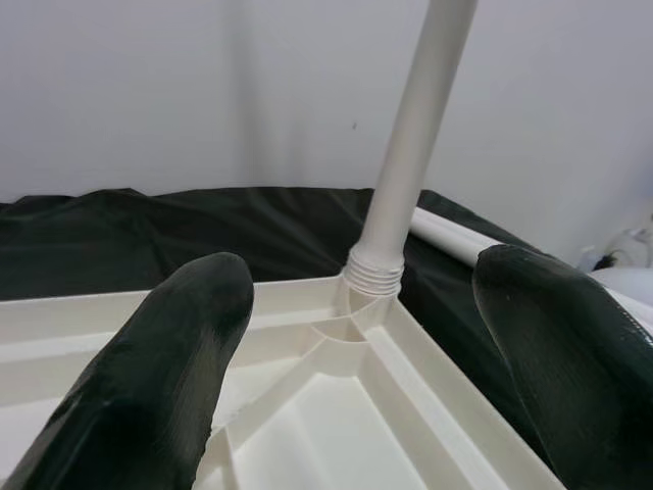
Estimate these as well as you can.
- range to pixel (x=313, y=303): 34.5 cm
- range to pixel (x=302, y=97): 53.6 cm
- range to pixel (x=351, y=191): 63.8 cm
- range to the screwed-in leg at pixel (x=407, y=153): 29.5 cm
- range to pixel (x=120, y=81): 41.9 cm
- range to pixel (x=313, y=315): 34.1 cm
